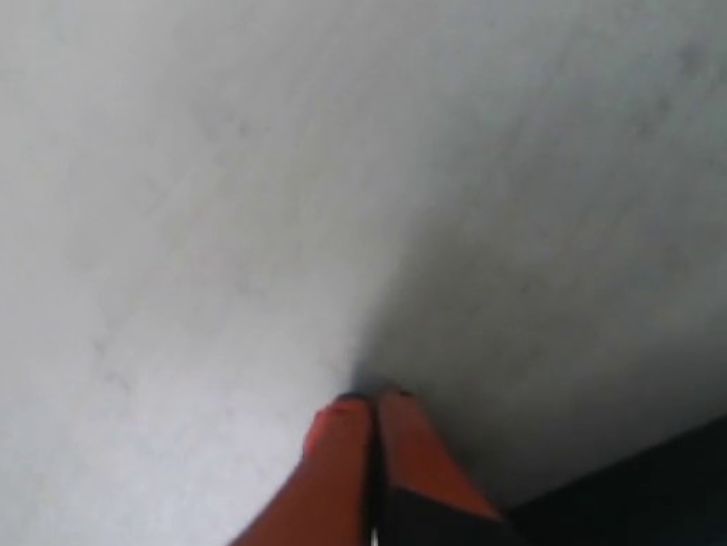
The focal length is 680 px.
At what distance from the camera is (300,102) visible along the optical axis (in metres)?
0.112

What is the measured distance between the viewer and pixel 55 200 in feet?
0.394

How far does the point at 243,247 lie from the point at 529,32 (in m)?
0.058

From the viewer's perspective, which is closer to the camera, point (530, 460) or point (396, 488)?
point (396, 488)

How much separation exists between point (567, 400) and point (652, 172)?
1.55 inches

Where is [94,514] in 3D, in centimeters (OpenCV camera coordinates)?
(-5.1, 4.5, 13.1)

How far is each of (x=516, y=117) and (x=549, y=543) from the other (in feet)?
0.218

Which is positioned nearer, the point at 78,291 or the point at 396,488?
the point at 396,488

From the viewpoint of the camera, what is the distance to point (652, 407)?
114 mm

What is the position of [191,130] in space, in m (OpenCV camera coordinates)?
(-0.029, -0.024, 0.115)

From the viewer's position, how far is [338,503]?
8.2 centimetres

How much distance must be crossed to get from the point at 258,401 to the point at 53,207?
49 millimetres

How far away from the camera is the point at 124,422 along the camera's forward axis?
0.416ft

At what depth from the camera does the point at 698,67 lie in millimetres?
103

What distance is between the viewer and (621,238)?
0.109 m

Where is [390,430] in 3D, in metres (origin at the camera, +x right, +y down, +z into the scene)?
(0.004, 0.023, 0.100)

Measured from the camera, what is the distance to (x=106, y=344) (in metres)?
0.124

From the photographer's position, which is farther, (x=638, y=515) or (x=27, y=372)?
(x=27, y=372)

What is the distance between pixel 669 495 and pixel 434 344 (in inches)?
1.63

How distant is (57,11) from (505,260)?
8.4 cm

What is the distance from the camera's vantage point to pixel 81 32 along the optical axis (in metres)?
0.114
